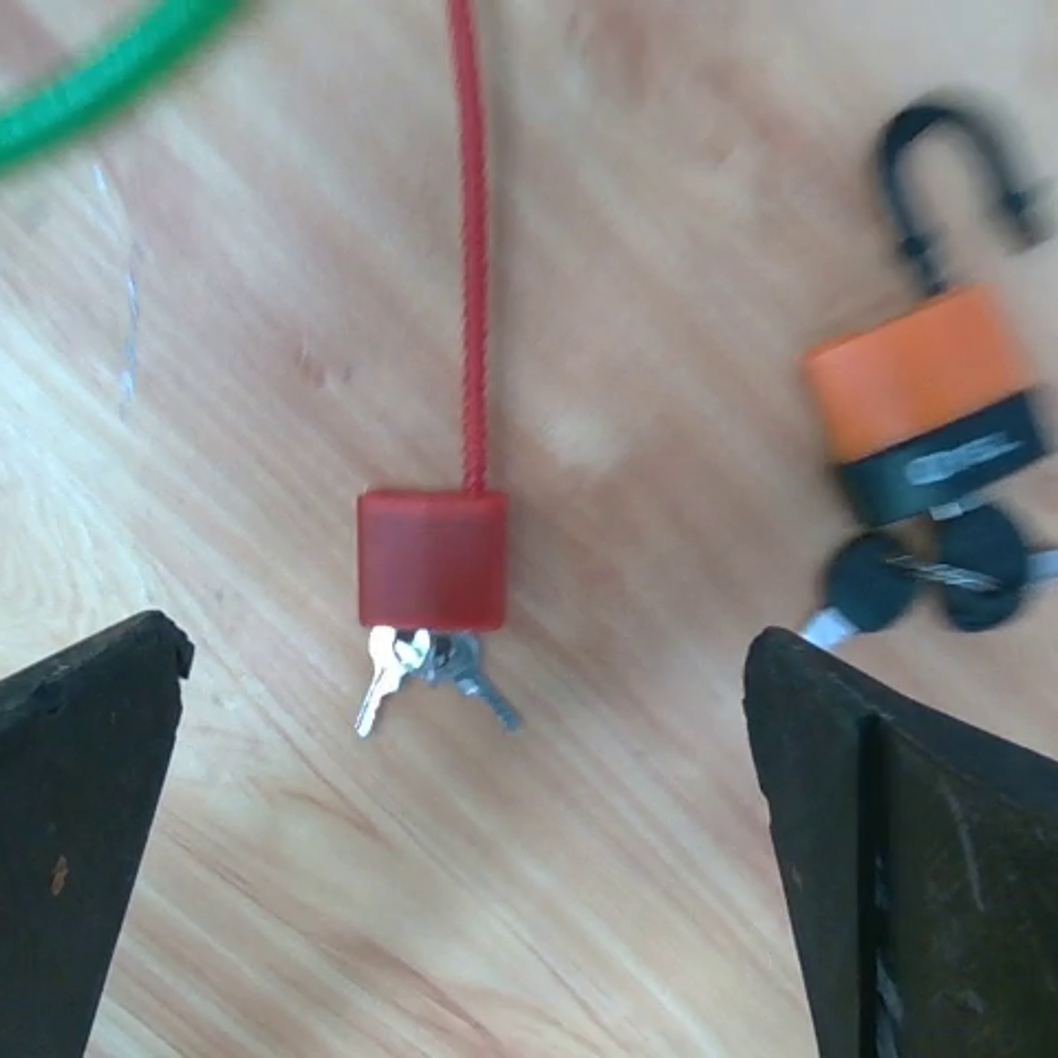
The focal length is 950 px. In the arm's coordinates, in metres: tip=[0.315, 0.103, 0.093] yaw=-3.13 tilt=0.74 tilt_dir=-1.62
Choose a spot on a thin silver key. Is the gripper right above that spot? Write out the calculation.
Thin silver key: pixel (400, 651)
Going straight down, the gripper lands at: (459, 565)
Gap right in the image ≈ -0.015 m
Gap up in the image ≈ -0.025 m
Image right, in the arm's axes = (cos(yaw), sin(yaw)) = (cos(-3.13), sin(-3.13)) = (-1.000, -0.012)
Image up, in the arm's axes = (-sin(yaw), cos(yaw)) = (0.012, -1.000)
Move = gap right × image right + gap up × image up = -0.015 × (-1.000, -0.012) + (-0.025) × (0.012, -1.000) = (0.015, 0.025) m
Target = tip + move = (0.315, 0.103) + (0.015, 0.025) = (0.330, 0.128) m
Distance to move = √(0.015² + 0.025²) = 0.029 m
Lined up (within 0.02 m)? 0.029 ≥ 0.02, so no
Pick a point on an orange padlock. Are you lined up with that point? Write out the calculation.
Orange padlock: pixel (918, 384)
Going straight down, the gripper lands at: (459, 565)
Gap right in the image ≈ 0.100 m
Gap up in the image ≈ 0.039 m
Image right, in the arm's axes = (cos(yaw), sin(yaw)) = (cos(-3.13), sin(-3.13)) = (-1.000, -0.012)
Image up, in the arm's axes = (-sin(yaw), cos(yaw)) = (0.012, -1.000)
Move = gap right × image right + gap up × image up = 0.100 × (-1.000, -0.012) + 0.039 × (0.012, -1.000) = (-0.100, -0.040) m
Target = tip + move = (0.315, 0.103) + (-0.100, -0.040) = (0.215, 0.063) m
Distance to move = √((-0.100)² + (-0.040)²) = 0.108 m
Lined up (within 0.02 m)? 0.108 ≥ 0.02, so no
